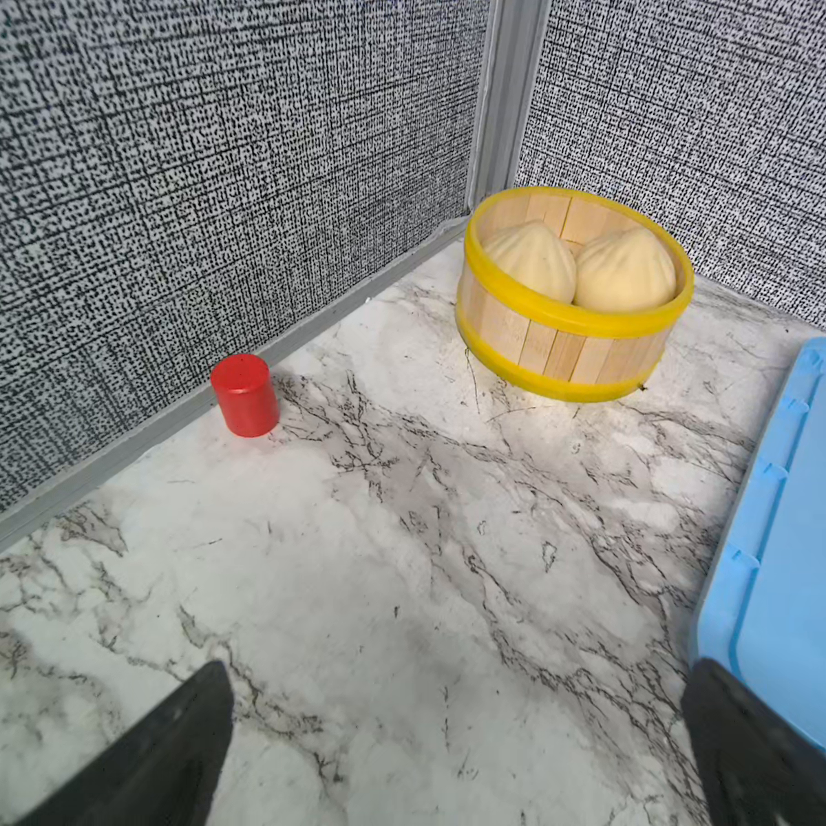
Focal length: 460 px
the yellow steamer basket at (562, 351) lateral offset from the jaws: 0.07 metres right
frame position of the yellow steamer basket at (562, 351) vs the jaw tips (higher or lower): higher
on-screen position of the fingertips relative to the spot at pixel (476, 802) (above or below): above
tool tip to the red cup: 0.21 metres
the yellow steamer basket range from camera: 0.29 metres
